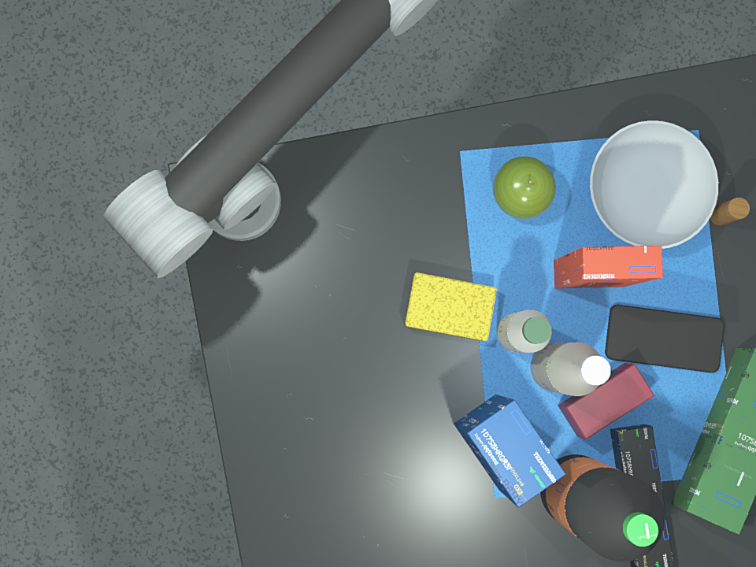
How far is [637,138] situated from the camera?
1.380 m

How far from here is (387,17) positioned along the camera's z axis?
1.187 meters

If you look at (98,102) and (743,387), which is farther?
(98,102)

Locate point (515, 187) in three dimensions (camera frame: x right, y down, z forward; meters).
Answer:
(0.163, -0.115, 1.320)

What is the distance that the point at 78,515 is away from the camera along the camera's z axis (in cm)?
197.1

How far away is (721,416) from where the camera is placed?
1330 mm

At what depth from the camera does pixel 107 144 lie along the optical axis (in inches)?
79.29

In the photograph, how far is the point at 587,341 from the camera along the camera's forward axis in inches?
54.33

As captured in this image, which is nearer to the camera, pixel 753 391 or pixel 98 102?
pixel 753 391

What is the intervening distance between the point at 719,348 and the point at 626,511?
37.0cm

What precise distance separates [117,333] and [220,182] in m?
0.933

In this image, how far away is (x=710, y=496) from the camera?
1.307 meters

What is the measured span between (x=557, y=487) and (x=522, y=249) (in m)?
0.300

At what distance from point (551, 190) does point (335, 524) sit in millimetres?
484

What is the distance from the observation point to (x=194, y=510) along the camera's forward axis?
197.7 cm

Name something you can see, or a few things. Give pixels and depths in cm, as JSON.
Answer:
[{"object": "box", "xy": [509, 449], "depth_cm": 121.0}]

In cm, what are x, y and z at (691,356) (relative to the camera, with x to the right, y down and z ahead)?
(38.7, 9.0, 137.4)

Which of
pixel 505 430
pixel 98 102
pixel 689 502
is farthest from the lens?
pixel 98 102
